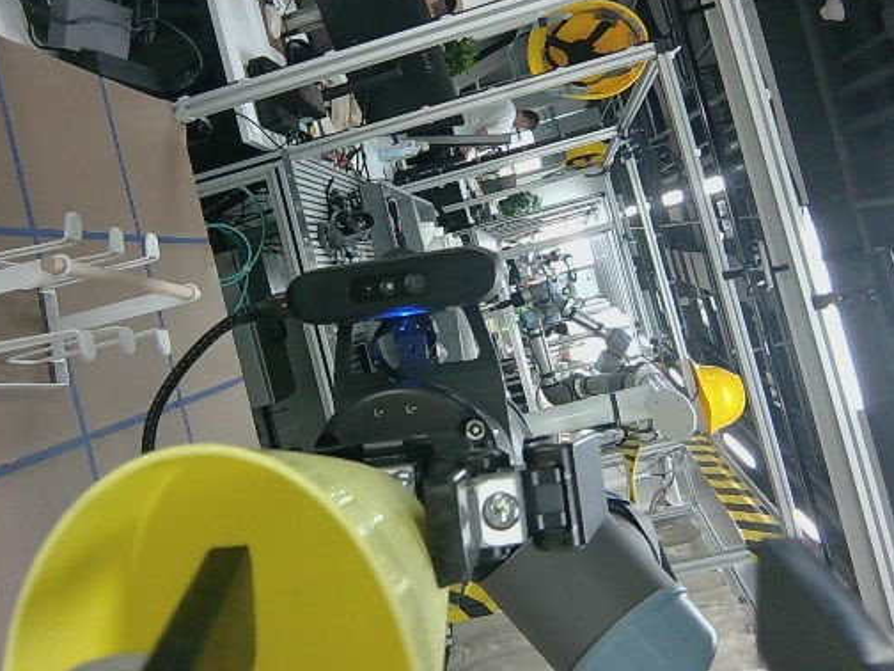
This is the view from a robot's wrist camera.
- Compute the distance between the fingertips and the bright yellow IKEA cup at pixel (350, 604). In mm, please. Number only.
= 30
